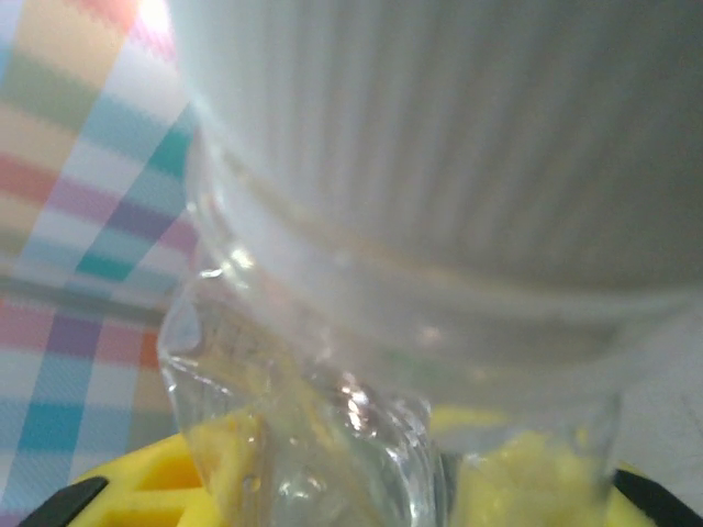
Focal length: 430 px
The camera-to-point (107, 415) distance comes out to 83.6 cm.
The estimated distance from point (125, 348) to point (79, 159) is 47.1 cm.
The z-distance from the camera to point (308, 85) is 25.5 cm.
